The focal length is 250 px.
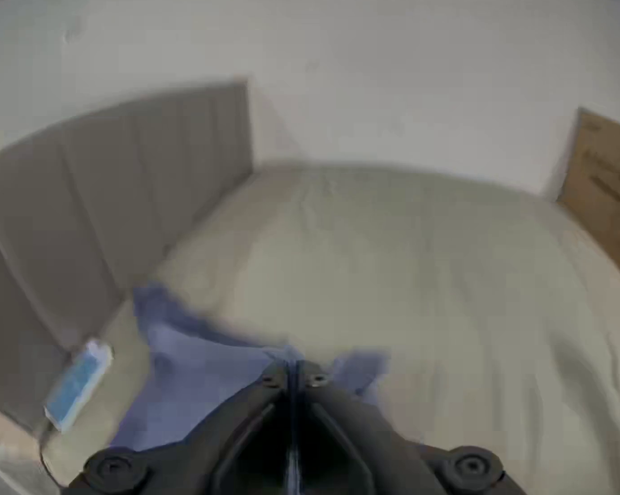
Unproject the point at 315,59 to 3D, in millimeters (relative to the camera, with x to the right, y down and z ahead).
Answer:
(35, -717, 805)

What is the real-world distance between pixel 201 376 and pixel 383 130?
3.284 feet

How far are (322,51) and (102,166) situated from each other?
2.821ft

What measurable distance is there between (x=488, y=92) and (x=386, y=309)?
98.9 cm

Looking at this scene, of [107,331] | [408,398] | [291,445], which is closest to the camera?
[291,445]

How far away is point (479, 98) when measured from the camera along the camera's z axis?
2.499 ft

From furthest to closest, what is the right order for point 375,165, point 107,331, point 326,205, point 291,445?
point 375,165 → point 326,205 → point 107,331 → point 291,445

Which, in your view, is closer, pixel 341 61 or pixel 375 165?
pixel 341 61

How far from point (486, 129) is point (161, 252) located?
1211 mm

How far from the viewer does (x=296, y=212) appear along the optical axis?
0.696 meters

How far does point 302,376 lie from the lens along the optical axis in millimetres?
92

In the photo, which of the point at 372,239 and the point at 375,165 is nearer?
the point at 372,239

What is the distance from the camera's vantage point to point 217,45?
0.796 meters

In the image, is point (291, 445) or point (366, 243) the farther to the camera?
point (366, 243)

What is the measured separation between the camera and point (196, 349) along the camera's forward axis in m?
0.326

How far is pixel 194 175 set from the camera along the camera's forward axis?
606mm

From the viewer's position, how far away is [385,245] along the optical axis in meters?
0.554

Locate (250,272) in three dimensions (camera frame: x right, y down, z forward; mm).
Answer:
(-117, 49, 489)

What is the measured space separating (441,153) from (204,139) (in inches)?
34.83

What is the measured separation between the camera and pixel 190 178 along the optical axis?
0.591 metres

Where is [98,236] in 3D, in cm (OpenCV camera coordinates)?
(-34.9, -2.3, 32.7)

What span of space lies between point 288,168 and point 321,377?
1.047m

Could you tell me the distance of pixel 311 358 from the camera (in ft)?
1.086
